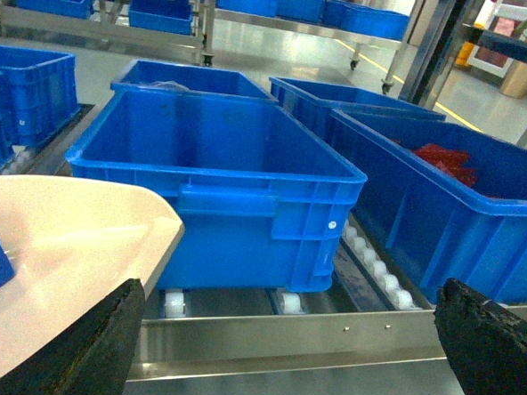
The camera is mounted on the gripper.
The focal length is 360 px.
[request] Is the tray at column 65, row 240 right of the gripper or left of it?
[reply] left
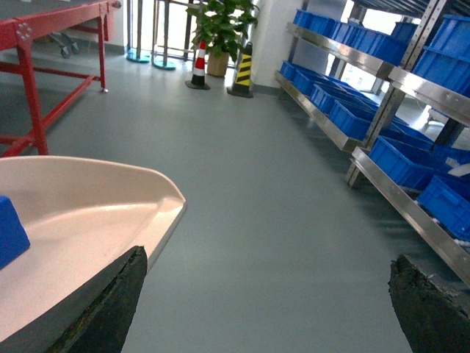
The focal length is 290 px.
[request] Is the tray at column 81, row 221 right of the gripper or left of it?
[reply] left
